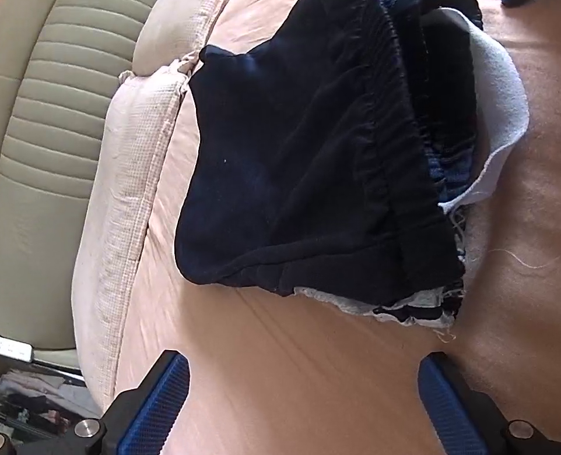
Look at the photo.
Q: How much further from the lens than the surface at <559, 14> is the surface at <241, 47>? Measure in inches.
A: 10in.
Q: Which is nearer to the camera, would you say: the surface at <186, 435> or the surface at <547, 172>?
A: The surface at <547, 172>.
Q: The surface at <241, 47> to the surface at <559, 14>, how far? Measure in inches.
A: 13in.
